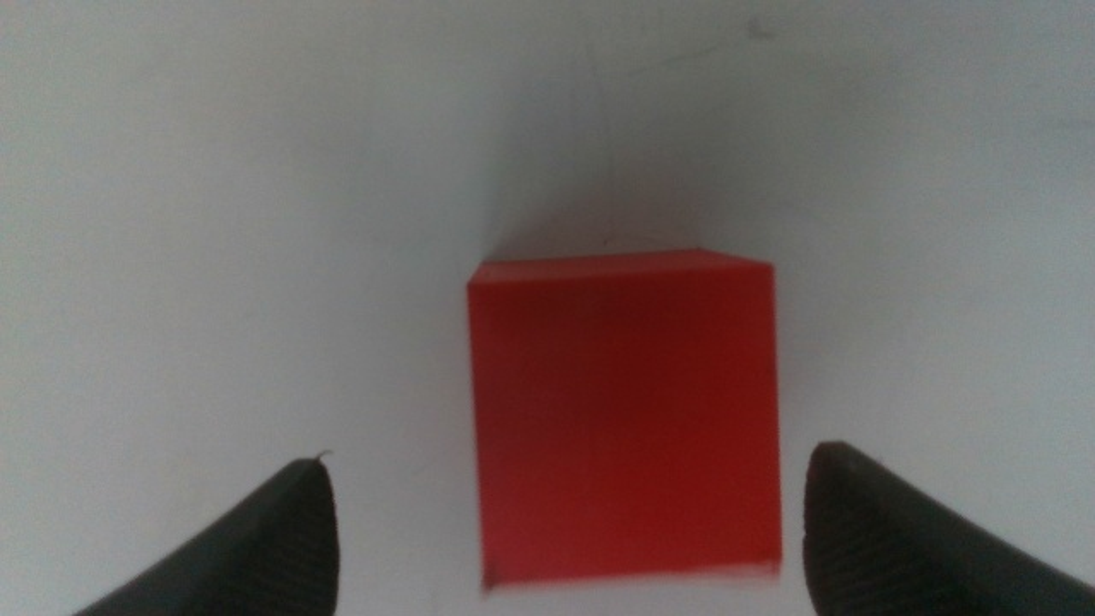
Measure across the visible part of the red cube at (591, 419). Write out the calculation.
True size ≈ 4.9 cm
Edges: (477, 425), (778, 410)
Apparent size = √((778 − 477)² + (425 − 410)²) = 301 px
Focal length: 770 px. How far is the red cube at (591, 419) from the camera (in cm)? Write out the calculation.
Depth = focal length × true size ÷ apparent size = 770 × 4.9 ÷ 301 = 12.5 cm
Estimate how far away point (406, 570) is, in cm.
17.7
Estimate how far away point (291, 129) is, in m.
0.161
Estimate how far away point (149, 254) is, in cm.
16.3
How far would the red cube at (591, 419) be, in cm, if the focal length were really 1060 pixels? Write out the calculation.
Depth = focal length × true size ÷ apparent size = 1060 × 4.9 ÷ 301 = 17.3 cm
